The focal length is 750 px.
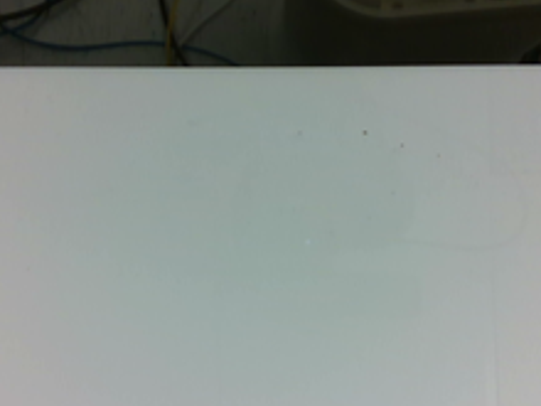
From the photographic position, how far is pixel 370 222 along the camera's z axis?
320mm

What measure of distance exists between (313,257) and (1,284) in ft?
0.43

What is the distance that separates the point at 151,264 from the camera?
31.7 cm

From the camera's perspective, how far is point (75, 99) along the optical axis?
0.32 m

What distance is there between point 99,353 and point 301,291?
0.292ft

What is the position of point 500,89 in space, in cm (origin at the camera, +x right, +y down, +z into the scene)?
(9.7, -4.8, 32.4)

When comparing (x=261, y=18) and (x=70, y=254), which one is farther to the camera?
(x=261, y=18)

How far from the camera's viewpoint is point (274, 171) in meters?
0.32

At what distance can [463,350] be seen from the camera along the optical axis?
1.045 feet

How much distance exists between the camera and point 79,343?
31.6 centimetres

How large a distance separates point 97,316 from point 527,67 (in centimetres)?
21.0

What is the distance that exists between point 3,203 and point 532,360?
9.15 inches

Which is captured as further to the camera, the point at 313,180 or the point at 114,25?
the point at 114,25

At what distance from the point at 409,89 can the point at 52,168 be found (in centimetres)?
15.4

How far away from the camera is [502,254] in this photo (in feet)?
1.05

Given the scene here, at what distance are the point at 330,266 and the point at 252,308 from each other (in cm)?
3.8

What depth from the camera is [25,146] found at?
318 millimetres

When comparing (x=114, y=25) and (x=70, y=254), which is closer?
(x=70, y=254)

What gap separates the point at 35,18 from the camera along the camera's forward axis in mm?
1225

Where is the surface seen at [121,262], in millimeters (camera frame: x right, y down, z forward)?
(-63, 25, 317)

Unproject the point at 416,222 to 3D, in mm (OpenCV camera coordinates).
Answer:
(62, 8, 320)
